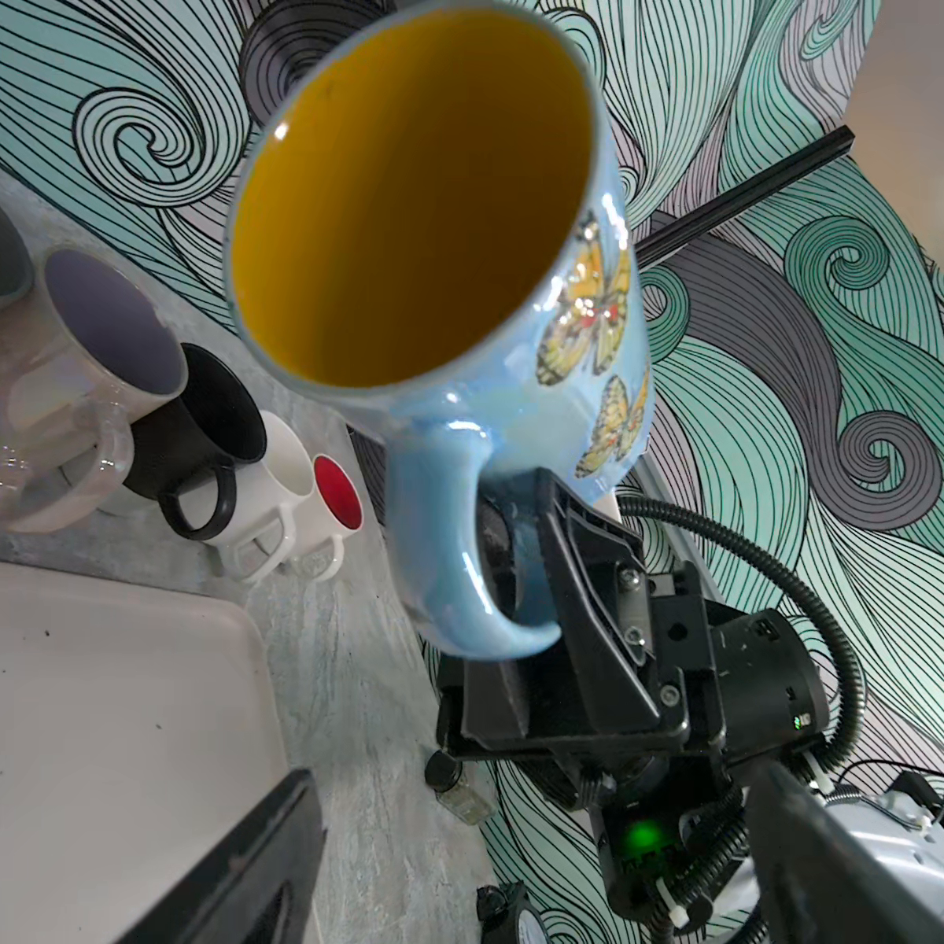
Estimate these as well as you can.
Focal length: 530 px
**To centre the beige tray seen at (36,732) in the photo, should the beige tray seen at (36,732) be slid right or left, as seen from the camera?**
Right.

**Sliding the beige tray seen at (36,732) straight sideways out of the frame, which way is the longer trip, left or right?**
Right.

